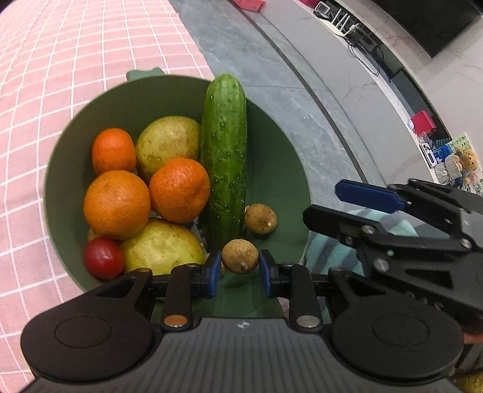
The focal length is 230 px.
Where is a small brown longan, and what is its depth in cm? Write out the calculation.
Pixel: (260, 218)
Endpoints: (244, 219), (277, 219)
Size in pixels = 277 - 244 = 33 px
Real size ≈ 2.8 cm
Depth = focal length × real size / size in pixels = 230 × 2.8 / 33 = 19.5 cm
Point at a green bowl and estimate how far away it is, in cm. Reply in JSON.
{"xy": [281, 169], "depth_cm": 19.9}
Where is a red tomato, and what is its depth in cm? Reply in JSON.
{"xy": [103, 258], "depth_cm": 11.4}
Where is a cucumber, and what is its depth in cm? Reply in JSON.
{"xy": [224, 157], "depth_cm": 16.6}
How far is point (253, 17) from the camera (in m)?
1.363
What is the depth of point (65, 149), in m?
0.117
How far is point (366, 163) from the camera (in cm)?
112.5
